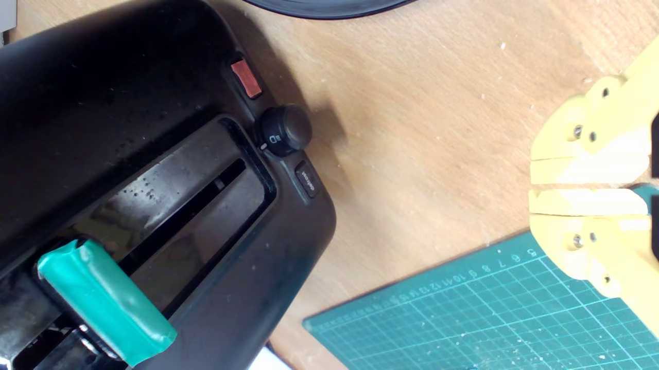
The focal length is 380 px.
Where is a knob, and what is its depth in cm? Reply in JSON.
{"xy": [284, 119], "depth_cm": 26.3}
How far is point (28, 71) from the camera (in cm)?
17.0
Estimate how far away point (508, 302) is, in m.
0.355
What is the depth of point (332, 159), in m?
0.359
